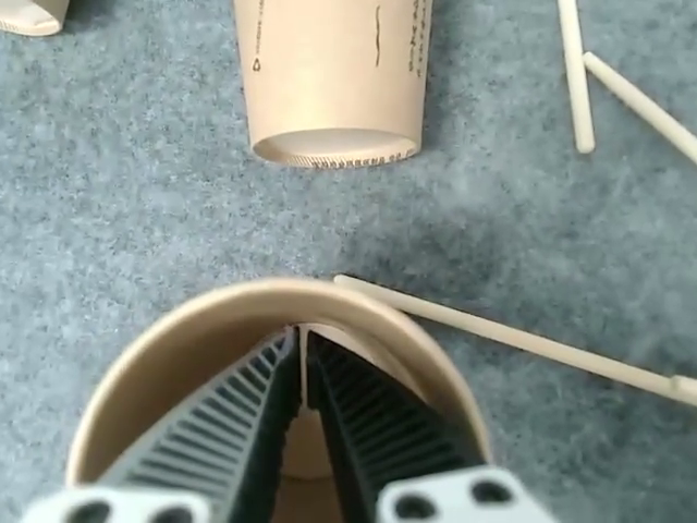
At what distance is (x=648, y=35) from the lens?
158 mm

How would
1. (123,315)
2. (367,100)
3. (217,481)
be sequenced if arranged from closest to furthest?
(217,481), (367,100), (123,315)

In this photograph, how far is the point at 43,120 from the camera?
0.183 metres

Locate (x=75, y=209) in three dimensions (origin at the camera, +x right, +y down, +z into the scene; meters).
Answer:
(-0.097, -0.019, 0.177)

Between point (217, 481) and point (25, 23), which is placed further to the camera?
point (25, 23)

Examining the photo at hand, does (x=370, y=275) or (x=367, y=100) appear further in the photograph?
(x=370, y=275)

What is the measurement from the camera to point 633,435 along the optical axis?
14.6 centimetres

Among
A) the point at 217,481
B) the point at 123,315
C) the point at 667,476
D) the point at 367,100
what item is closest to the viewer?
the point at 217,481

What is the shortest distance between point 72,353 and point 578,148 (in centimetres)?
18.2

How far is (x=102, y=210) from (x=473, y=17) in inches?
5.69

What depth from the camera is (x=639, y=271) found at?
0.150m

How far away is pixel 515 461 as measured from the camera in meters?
0.149

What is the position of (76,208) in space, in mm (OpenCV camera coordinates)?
(-97, -19, 177)

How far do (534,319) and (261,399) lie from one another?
0.094 m

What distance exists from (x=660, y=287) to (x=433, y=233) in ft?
0.227

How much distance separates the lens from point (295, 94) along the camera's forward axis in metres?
0.122

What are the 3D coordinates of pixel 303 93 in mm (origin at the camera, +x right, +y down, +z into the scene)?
(-11, -42, 121)

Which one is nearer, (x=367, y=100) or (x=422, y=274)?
(x=367, y=100)

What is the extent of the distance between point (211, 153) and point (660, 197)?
14.7 centimetres

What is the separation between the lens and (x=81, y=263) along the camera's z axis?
0.175 metres

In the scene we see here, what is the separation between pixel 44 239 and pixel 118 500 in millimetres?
139

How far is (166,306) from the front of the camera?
0.169 m

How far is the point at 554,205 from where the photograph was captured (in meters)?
0.156
